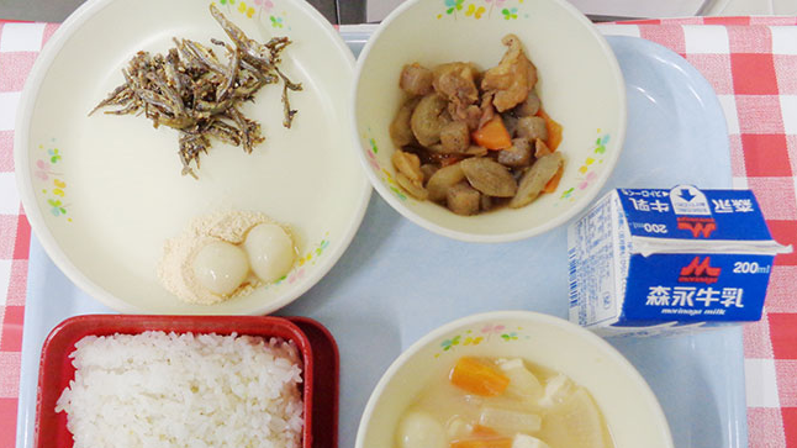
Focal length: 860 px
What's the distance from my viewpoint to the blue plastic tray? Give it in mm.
452 millimeters
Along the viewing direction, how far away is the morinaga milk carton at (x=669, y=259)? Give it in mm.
364 millimeters
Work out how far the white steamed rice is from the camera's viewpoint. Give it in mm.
422 millimeters
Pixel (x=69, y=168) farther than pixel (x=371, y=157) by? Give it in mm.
64 millimeters
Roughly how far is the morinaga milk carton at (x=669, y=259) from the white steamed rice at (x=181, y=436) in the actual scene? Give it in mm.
242 millimeters
